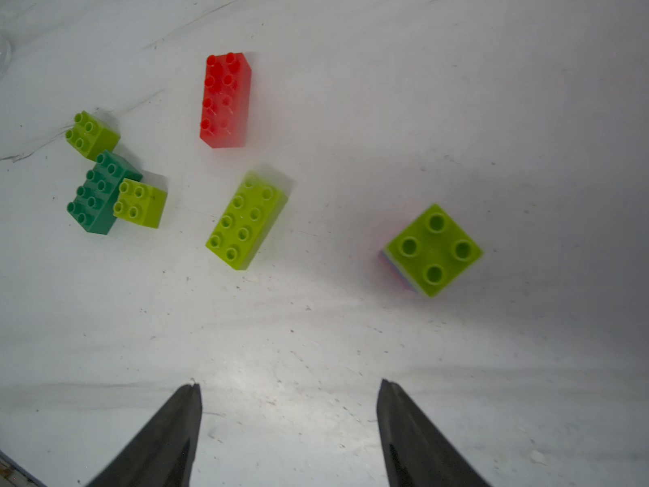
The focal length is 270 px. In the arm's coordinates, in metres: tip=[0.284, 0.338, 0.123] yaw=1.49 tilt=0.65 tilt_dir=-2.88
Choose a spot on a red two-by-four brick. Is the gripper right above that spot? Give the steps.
Red two-by-four brick: pixel (226, 99)
Going straight down, the gripper lands at: (326, 341)
Offset right in the image ≈ -0.072 m
Offset up in the image ≈ 0.170 m
Image right, in the arm's axes = (cos(yaw), sin(yaw)) = (cos(1.49), sin(1.49)) = (0.081, 0.997)
Image up, in the arm's axes = (-sin(yaw), cos(yaw)) = (-0.997, 0.081)
Move = offset right × image right + offset up × image up = -0.072 × (0.081, 0.997) + 0.170 × (-0.997, 0.081) = (-0.175, -0.058) m
Goal = tip + move = (0.284, 0.338) + (-0.175, -0.058) = (0.109, 0.280) m
Length of the move = √((-0.175)² + (-0.058)²) = 0.184 m
Lined up (within 0.02 m)? 0.184 ≥ 0.02, so no
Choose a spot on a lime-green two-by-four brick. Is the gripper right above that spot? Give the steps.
Lime-green two-by-four brick: pixel (246, 219)
Going straight down, the gripper lands at: (326, 341)
Offset right in the image ≈ -0.055 m
Offset up in the image ≈ 0.081 m
Image right, in the arm's axes = (cos(yaw), sin(yaw)) = (cos(1.49), sin(1.49)) = (0.081, 0.997)
Image up, in the arm's axes = (-sin(yaw), cos(yaw)) = (-0.997, 0.081)
Move = offset right × image right + offset up × image up = -0.055 × (0.081, 0.997) + 0.081 × (-0.997, 0.081) = (-0.085, -0.048) m
Goal = tip + move = (0.284, 0.338) + (-0.085, -0.048) = (0.199, 0.290) m
Length of the move = √((-0.085)² + (-0.048)²) = 0.098 m
Lined up (within 0.02 m)? 0.098 ≥ 0.02, so no
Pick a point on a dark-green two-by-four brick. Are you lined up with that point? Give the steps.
Dark-green two-by-four brick: pixel (100, 194)
Going straight down, the gripper lands at: (326, 341)
Offset right in the image ≈ -0.191 m
Offset up in the image ≈ 0.109 m
Image right, in the arm's axes = (cos(yaw), sin(yaw)) = (cos(1.49), sin(1.49)) = (0.081, 0.997)
Image up, in the arm's axes = (-sin(yaw), cos(yaw)) = (-0.997, 0.081)
Move = offset right × image right + offset up × image up = -0.191 × (0.081, 0.997) + 0.109 × (-0.997, 0.081) = (-0.124, -0.182) m
Goal = tip + move = (0.284, 0.338) + (-0.124, -0.182) = (0.160, 0.156) m
Length of the move = √((-0.124)² + (-0.182)²) = 0.220 m
Lined up (within 0.02 m)? 0.220 ≥ 0.02, so no
